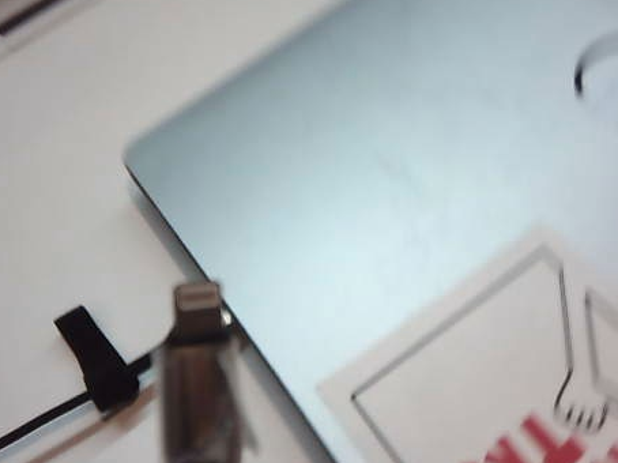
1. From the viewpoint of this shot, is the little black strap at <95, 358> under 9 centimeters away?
Nope.
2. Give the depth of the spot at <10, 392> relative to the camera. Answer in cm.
Approx. 22.5 centimeters.
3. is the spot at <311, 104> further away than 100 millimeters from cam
Yep.
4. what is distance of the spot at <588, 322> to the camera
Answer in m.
Approx. 0.188 meters.
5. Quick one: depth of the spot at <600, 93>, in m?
Approx. 0.230 meters.
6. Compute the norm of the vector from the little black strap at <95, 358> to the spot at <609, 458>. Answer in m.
Approx. 0.167 meters.
